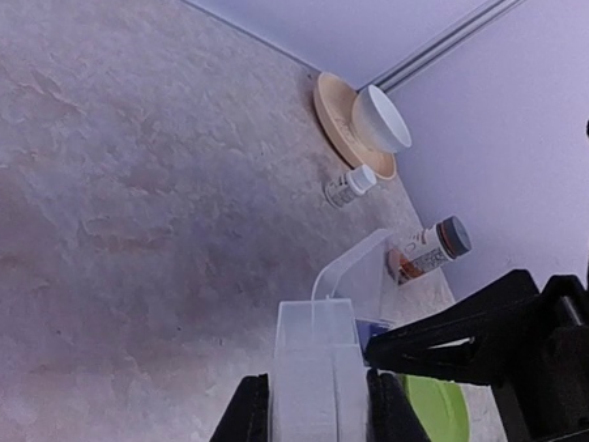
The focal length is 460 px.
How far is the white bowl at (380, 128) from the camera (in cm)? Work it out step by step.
Real size ≈ 11.0 cm
Opposite edges: (359, 92), (395, 152)
Size in the image = √((395 − 359)² + (152 − 92)²) = 70 px
Depth = focal length × real size ÷ size in the image = 460 × 11.0 ÷ 70 = 72.3 cm
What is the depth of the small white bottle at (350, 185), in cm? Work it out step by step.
Real size ≈ 6.6 cm
Opposite edges: (327, 198), (374, 173)
Size in the image = √((374 − 327)² + (198 − 173)²) = 53 px
Depth = focal length × real size ÷ size in the image = 460 × 6.6 ÷ 53 = 57.3 cm
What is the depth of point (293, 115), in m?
0.619
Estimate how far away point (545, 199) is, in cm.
76.6
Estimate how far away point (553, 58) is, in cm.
78.9
